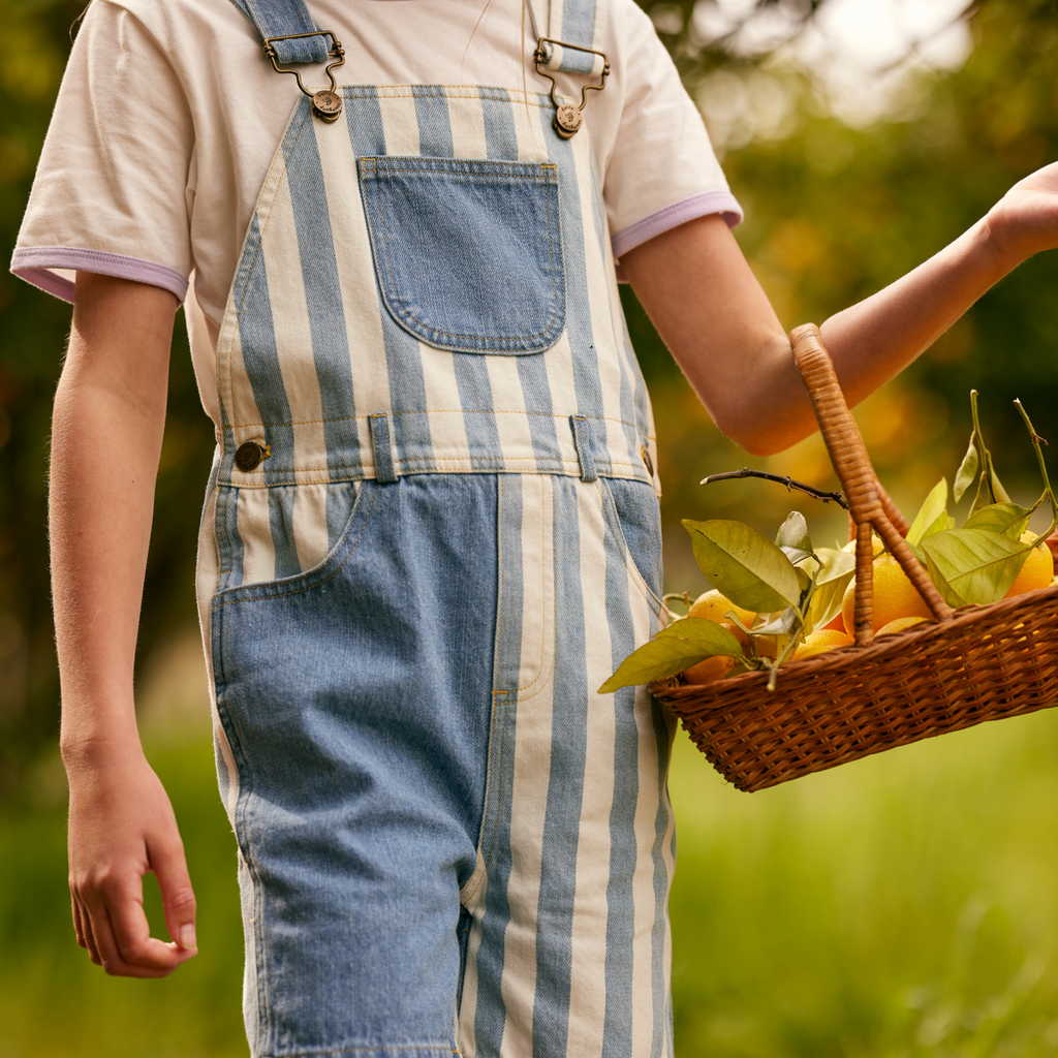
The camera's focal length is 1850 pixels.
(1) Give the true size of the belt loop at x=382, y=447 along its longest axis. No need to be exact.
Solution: 2 in, roughly.
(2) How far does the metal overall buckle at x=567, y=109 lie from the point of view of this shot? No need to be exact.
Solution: The camera is 50 in from the metal overall buckle at x=567, y=109.
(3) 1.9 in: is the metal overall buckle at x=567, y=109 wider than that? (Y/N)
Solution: N.
